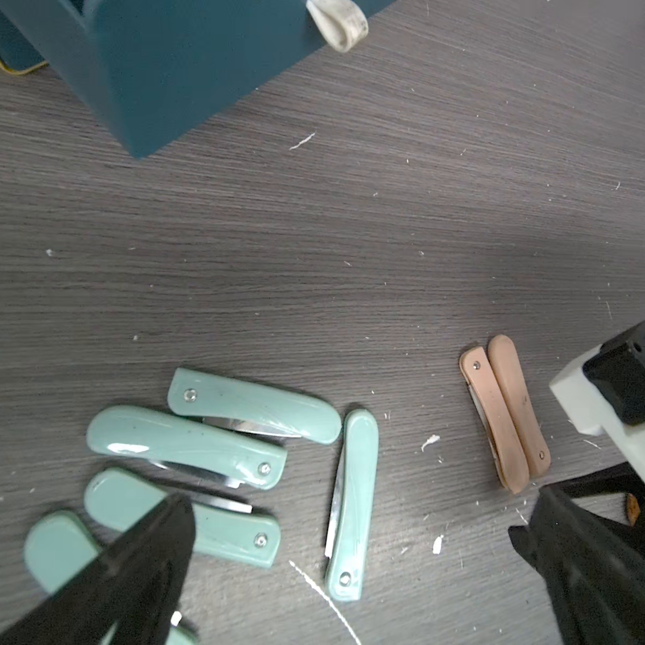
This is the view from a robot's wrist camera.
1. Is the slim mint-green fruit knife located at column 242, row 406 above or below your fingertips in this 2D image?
above
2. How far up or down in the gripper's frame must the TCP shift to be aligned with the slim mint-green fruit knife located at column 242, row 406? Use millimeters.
46 mm down
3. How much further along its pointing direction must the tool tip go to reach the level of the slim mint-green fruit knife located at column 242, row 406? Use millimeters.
94 mm
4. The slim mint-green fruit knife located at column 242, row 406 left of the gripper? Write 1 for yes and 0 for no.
1
